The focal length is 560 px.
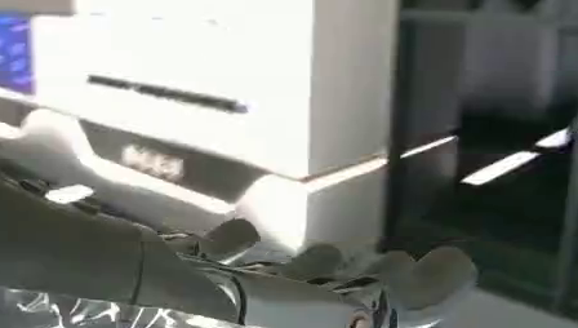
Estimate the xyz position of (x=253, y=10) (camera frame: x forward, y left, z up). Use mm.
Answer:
(3109, 198, 865)

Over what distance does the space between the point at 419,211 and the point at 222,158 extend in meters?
1.503

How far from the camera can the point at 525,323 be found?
3.131 meters

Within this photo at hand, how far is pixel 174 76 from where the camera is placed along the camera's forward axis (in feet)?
11.758

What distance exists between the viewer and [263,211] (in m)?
3.379

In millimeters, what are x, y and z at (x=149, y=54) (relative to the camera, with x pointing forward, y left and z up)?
(3683, 918, 723)

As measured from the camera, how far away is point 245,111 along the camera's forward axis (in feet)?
10.826

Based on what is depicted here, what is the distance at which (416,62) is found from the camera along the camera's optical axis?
12.155 feet

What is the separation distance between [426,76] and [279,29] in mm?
1223

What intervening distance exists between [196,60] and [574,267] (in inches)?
100.42

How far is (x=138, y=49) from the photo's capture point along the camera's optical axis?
373.9 centimetres

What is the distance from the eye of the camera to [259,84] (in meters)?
3.200

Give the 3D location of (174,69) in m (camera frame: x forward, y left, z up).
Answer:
(3.569, 0.725, 0.610)

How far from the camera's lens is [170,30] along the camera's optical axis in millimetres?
3517

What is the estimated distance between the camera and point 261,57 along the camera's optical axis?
3.149m
